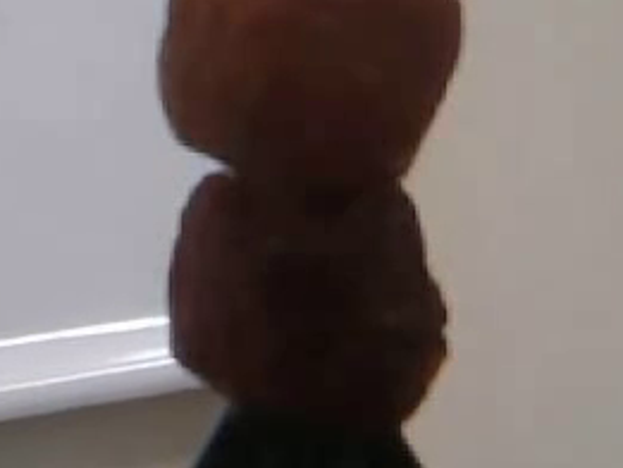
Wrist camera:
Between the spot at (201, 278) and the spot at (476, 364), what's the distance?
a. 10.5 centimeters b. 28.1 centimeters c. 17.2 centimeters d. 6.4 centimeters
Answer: c
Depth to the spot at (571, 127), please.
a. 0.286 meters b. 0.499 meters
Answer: a
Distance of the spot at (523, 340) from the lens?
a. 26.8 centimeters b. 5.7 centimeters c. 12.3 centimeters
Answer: a
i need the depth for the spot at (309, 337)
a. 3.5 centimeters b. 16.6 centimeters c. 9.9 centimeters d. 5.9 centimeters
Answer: c
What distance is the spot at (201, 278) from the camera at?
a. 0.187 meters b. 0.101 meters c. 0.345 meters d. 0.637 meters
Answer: b
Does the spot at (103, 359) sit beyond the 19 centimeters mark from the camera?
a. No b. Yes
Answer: b
